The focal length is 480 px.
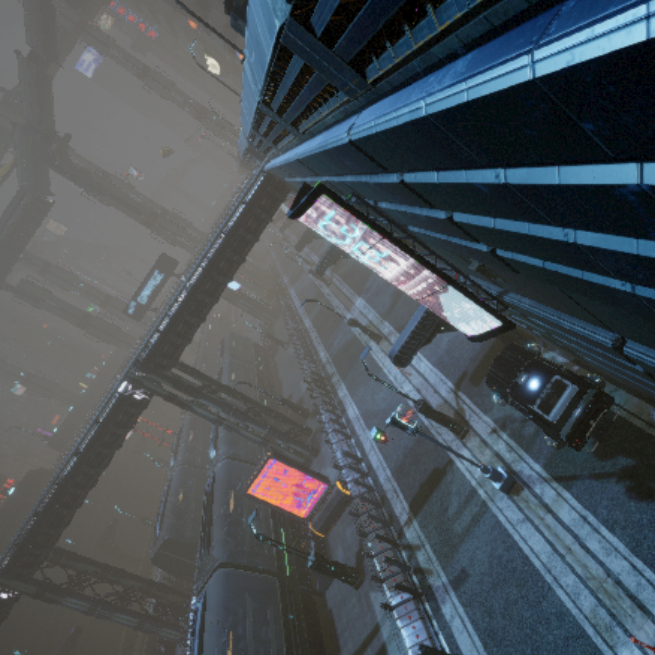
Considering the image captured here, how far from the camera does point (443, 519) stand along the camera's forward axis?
18.4 metres

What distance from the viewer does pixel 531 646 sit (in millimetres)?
13267

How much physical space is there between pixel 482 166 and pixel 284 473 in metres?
29.3

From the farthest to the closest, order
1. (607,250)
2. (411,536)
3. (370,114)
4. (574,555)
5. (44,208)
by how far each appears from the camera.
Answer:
(44,208) > (411,536) > (574,555) > (370,114) > (607,250)

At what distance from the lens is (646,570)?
458 inches

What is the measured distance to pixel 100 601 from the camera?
30.4m

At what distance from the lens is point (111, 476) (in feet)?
203

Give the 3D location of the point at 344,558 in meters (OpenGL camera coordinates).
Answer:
(0.90, -10.30, -22.58)

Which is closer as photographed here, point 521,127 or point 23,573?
point 521,127

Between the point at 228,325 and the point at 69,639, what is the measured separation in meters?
47.0

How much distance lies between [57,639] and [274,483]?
88.0ft

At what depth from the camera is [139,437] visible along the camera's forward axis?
221 ft

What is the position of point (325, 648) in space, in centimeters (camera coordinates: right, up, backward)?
(3, -1294, -2077)

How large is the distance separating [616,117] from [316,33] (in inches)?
148

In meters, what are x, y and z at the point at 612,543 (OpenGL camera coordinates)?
(7.54, -5.64, -12.62)

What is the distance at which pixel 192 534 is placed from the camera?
35556 mm

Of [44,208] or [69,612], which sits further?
[44,208]

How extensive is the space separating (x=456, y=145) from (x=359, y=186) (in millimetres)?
5750

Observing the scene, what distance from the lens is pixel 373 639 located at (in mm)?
18582

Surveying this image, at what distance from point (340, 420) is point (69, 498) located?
49.7 feet

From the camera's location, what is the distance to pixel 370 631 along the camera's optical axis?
1890 centimetres

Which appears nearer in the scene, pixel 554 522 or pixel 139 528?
pixel 554 522

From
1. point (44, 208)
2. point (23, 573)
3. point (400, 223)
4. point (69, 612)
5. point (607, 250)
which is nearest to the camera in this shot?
point (607, 250)
